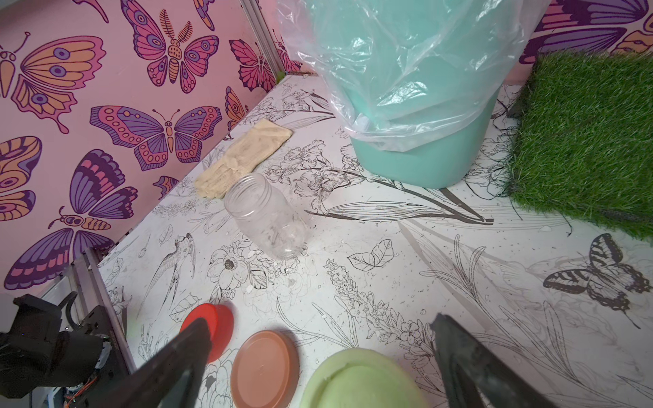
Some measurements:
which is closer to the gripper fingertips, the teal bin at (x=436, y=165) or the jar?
jar
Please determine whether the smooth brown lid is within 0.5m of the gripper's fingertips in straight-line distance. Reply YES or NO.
YES
